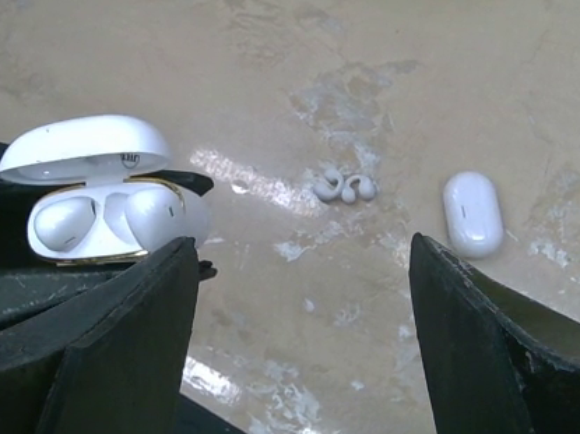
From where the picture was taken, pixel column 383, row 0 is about 49.3 cm away.
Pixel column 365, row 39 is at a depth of 48.8 cm.
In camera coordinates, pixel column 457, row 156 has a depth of 44.6 cm.
